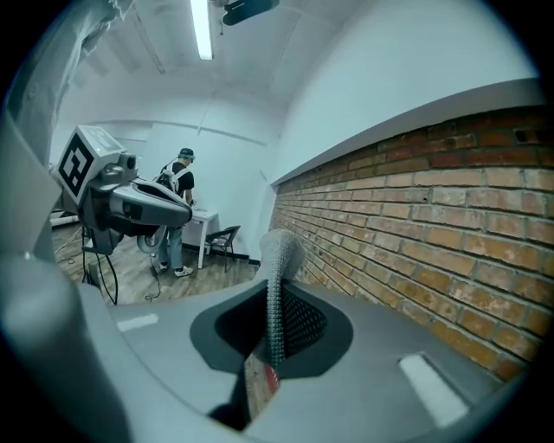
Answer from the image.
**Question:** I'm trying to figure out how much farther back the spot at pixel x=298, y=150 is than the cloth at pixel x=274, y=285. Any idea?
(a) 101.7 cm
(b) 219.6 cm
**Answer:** a

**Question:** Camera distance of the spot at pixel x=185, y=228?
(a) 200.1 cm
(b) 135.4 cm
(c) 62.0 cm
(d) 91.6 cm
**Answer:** a

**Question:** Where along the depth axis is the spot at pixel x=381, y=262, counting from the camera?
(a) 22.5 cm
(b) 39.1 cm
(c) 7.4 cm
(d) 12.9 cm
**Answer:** b

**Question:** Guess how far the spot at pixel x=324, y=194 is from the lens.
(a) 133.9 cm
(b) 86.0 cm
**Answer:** b

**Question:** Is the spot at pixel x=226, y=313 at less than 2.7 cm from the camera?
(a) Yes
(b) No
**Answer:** b

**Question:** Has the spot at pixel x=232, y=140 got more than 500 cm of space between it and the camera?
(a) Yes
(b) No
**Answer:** b

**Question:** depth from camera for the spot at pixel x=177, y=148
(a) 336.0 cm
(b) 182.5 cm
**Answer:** b

